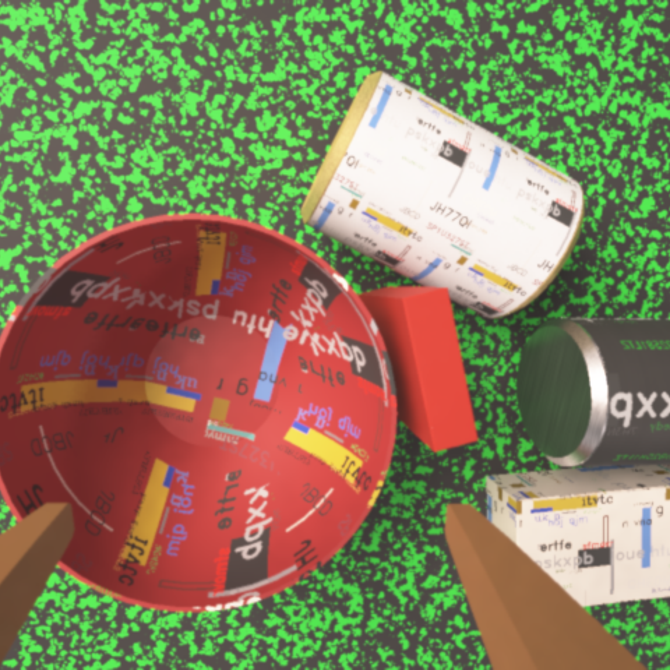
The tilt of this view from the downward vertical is 11 deg.
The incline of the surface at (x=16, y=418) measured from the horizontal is 79 deg.
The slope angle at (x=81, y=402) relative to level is 57 deg.
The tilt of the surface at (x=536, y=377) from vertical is 0 deg.
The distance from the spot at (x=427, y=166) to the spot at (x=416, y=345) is 72 millimetres.
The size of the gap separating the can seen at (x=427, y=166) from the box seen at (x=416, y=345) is 4 millimetres.
